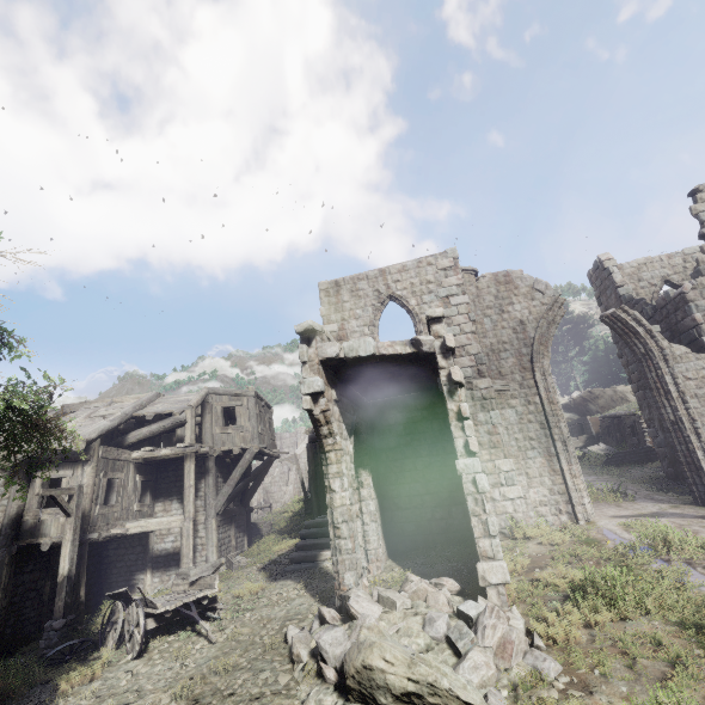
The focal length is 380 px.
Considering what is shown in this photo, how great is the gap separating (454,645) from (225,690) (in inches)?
158

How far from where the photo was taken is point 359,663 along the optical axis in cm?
516

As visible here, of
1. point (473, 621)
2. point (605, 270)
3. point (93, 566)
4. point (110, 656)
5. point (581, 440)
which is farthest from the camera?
point (581, 440)

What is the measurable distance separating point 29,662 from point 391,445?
37.7 feet

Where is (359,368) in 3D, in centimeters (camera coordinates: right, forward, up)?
(17, 1057, -45)

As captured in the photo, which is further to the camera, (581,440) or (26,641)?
(581,440)

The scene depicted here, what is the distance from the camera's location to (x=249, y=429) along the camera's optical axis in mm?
18504

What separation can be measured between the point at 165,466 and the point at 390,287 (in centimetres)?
1319

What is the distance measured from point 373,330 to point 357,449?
17.4 feet

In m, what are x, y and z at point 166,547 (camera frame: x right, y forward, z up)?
(-8.07, 16.53, -8.47)

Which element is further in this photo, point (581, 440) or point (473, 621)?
point (581, 440)

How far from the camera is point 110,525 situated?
1390 cm

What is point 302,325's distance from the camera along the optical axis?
30.9 feet

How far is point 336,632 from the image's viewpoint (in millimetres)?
6557

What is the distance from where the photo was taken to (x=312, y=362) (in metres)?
9.39

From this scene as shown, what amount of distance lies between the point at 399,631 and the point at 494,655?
154 cm

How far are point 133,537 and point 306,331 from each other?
1406 centimetres

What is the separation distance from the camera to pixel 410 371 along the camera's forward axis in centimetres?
1145

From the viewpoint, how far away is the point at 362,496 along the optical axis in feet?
38.7

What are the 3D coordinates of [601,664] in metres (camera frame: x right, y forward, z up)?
(3.53, 5.53, -4.43)

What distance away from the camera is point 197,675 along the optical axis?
729 centimetres

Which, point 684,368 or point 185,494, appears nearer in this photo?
point 684,368

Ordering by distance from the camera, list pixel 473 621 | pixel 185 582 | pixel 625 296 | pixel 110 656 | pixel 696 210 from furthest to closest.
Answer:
1. pixel 625 296
2. pixel 696 210
3. pixel 185 582
4. pixel 110 656
5. pixel 473 621
